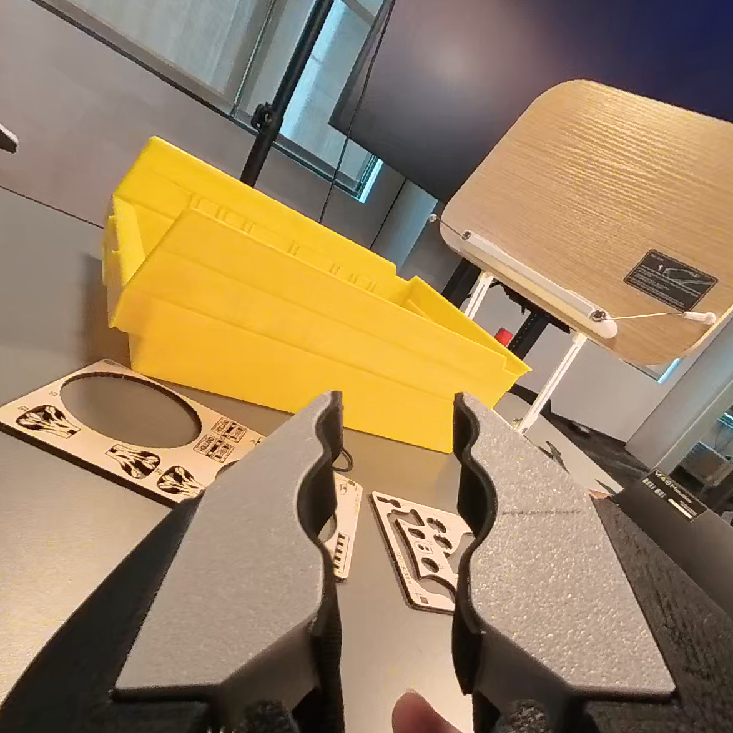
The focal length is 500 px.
The real-world distance between the holed sheet at pixel (47, 419) and pixel (141, 690) is approximately 20.2 cm.
Along the camera's viewing axis, the holed sheet at pixel (47, 419) is 22.9 cm out.
The distance between the lens and pixel (358, 274) is 53.7 cm.
The segment joining pixel (218, 363) and pixel (358, 274) has a length of 25.4 cm.
Between pixel (473, 485) and pixel (141, 690), the lens is nearest to pixel (141, 690).
Relative to the camera, pixel (218, 363) is deeper than pixel (489, 427) by 20.1 cm.
